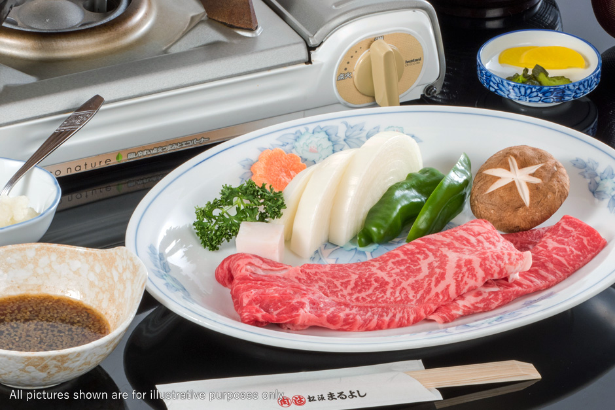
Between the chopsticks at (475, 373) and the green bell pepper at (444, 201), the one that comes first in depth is the chopsticks.
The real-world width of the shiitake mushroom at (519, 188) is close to 63 millimetres.
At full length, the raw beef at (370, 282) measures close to 168 millimetres.
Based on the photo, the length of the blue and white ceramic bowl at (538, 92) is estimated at 92 millimetres.
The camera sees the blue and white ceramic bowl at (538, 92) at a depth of 714 millimetres.
